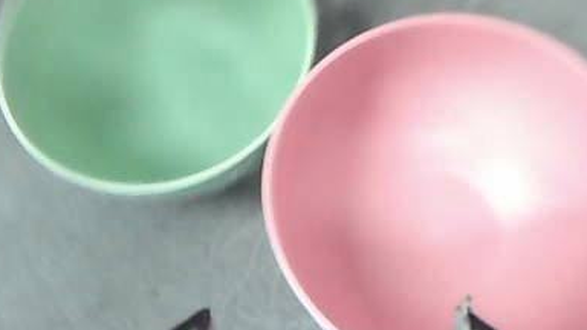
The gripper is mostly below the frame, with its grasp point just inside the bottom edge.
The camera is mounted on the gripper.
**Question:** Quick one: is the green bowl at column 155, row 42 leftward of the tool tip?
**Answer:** yep

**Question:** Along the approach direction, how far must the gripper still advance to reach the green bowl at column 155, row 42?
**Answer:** about 29.0 centimeters

